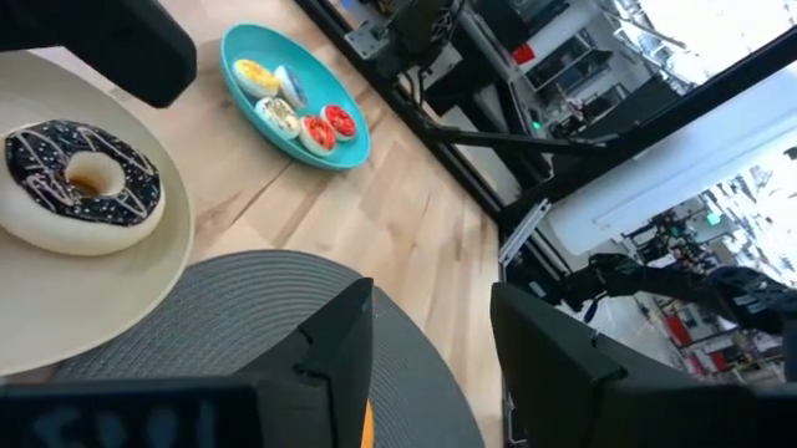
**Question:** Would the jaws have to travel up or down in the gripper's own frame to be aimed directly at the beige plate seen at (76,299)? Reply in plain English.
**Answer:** In gripper coordinates, the vertical direction toward the beige plate seen at (76,299) is down.

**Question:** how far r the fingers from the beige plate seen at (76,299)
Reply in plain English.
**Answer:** The beige plate seen at (76,299) sits 21.3cm from the gripper's fingertips.

